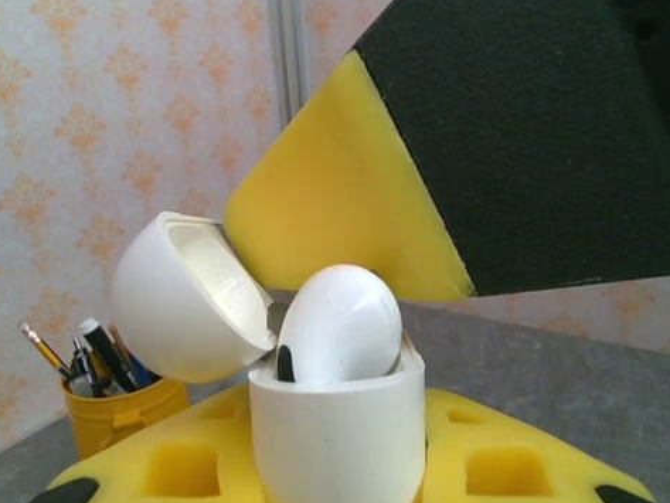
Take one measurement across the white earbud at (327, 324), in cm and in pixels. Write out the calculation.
Real span ~ 1.5 cm
Endpoints: (282, 324), (401, 324)
Apparent span = 401 - 282 = 119 px
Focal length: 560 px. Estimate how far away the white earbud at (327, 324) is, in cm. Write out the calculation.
Distance from the camera = focal length * real span / apparent span = 560 * 1.5 / 119 = 7.1 cm
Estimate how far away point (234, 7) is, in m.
0.778
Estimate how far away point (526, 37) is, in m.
0.067
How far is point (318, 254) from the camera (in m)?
0.082
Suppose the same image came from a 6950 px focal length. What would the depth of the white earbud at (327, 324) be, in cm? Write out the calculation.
Distance from the camera = focal length * real span / apparent span = 6950 * 1.5 / 119 = 87.6 cm
